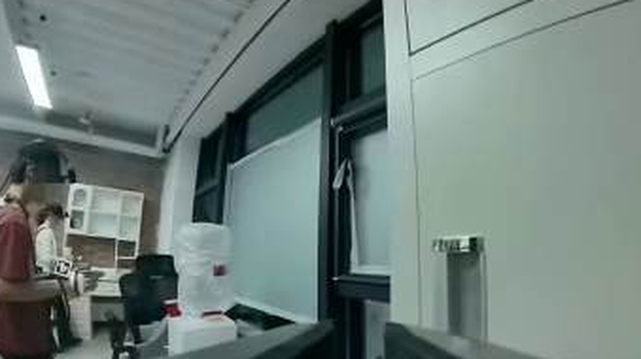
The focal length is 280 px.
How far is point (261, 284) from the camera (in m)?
1.98
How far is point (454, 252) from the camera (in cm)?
20.6
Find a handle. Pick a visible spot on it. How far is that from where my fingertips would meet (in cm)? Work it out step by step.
Where the fingertips would meet: pixel (343, 321), depth ≈ 10.7 cm
Handle: pixel (460, 276), depth ≈ 19.9 cm
Ahead = object depth - fingertip depth = 19.9 - 10.7 = 9.2 cm
Right of the fingertips ≈ 8.0 cm
Down from the fingertips ≈ 1.3 cm
Straight-line distance = sqrt(ahead^2 + right^2 + down^2) = sqrt(9.2^2 + 8.0^2 + 1.3^2) = 12.3 cm
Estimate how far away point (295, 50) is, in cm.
196.6
